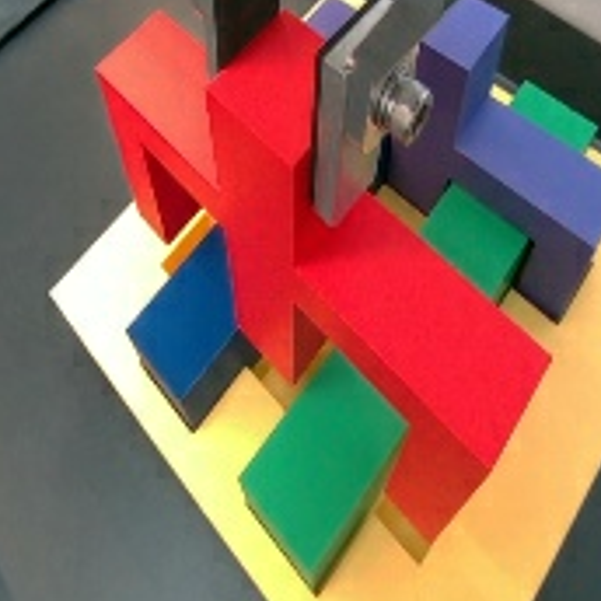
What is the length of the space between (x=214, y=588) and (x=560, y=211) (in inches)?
7.92

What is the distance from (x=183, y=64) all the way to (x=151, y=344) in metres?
0.088

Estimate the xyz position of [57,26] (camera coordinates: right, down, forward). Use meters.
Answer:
(-0.200, -0.170, 0.424)

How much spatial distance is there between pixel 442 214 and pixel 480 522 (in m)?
0.096

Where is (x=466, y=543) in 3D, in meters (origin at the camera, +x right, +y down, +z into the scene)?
(0.064, 0.070, 0.220)

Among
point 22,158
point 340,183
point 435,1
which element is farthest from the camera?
point 22,158

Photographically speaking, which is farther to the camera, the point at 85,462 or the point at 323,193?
the point at 85,462

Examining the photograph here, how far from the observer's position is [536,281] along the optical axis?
0.248 metres

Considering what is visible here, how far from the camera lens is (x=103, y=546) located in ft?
0.909

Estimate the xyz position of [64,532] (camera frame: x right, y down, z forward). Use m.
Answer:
(-0.123, 0.091, 0.281)

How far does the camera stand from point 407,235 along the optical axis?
0.538 feet

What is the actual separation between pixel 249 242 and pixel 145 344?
0.078m

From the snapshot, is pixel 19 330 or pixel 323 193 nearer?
pixel 323 193

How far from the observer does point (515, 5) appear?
34.6 centimetres

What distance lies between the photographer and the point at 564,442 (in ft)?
0.765

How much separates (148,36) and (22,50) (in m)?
0.290

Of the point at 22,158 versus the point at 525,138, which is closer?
the point at 525,138

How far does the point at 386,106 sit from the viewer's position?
0.396 ft

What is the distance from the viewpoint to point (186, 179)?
182 millimetres

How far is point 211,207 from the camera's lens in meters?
0.180

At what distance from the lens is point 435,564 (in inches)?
8.58

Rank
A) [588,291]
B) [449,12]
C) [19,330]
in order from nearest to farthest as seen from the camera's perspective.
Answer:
1. [449,12]
2. [588,291]
3. [19,330]

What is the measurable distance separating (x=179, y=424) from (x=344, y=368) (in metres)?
0.077
